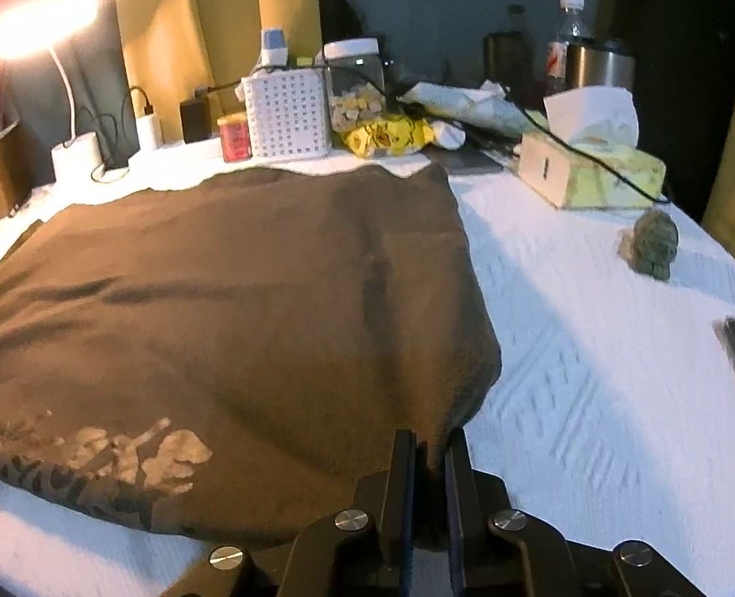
Input: Measured from the camera, is the point at (x=712, y=295) farther than the point at (x=729, y=344)?
Output: Yep
Input: Farther one, the point at (x=531, y=234) or the point at (x=176, y=441)?
Output: The point at (x=531, y=234)
Input: Distance of the point at (x=177, y=203) from the lens? No need to be exact.
Output: 35 cm
Input: Give me the depth of the point at (x=659, y=460). No need to be exact.
Output: 13 cm
Input: What's the 3D distance the point at (x=531, y=234) to the point at (x=659, y=460)? No need to be exact.
Output: 20 cm
